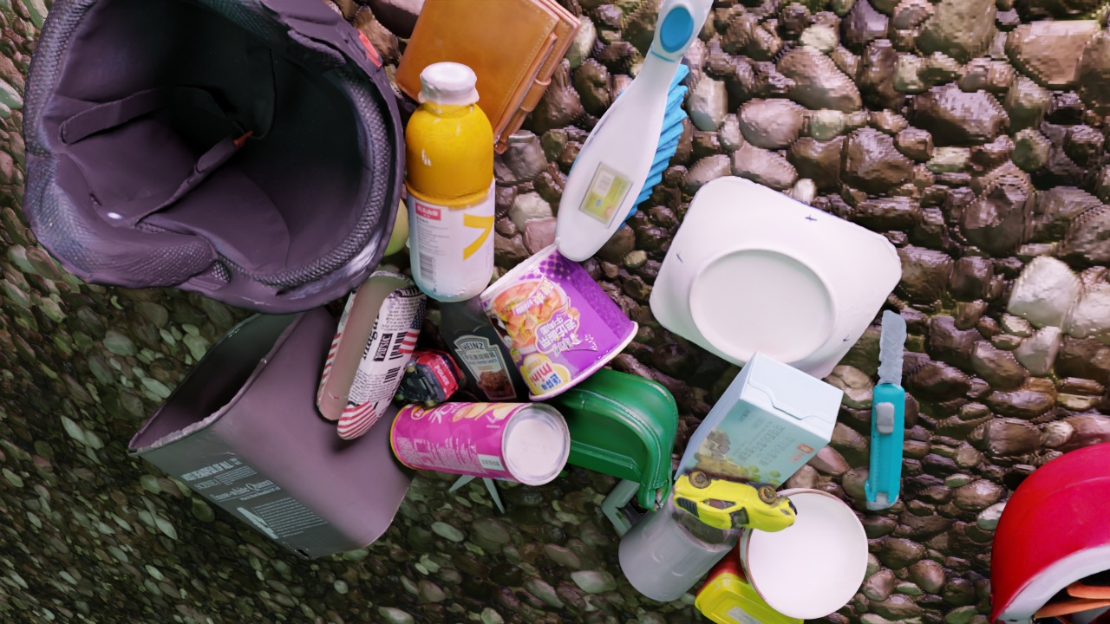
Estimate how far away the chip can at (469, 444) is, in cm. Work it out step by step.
Edge pixels: (392, 424), (570, 449)
True size parallel to the image plane ≈ 16.8 cm
Apparent size = √((570 − 392)² + (449 − 424)²) = 180 px
Focal length ≈ 800 px
Distance from the camera = focal length × true size ÷ apparent size = 800 × 16.8 ÷ 180 = 74.7 cm
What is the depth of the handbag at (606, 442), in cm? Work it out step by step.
Edge pixels: (641, 377), (641, 507)
True size parallel to the image plane ≈ 11.9 cm
Apparent size = 507 − 377 = 130 px
Distance from the camera = focal length × true size ÷ apparent size = 800 × 11.9 ÷ 130 = 73.2 cm
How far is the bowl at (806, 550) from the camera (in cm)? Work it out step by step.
Edge pixels: (804, 488), (804, 619)
True size parallel to the image plane ≈ 12.0 cm
Apparent size = 619 − 488 = 131 px
Distance from the camera = focal length × true size ÷ apparent size = 800 × 12.0 ÷ 131 = 73.3 cm
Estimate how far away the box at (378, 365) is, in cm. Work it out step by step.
Edge pixels: (401, 273), (339, 438)
True size parallel to the image plane ≈ 16.0 cm
Apparent size = √((401 − 339)² + (438 − 273)²) = 176 px
Distance from the camera = focal length × true size ÷ apparent size = 800 × 16.0 ÷ 176 = 72.7 cm
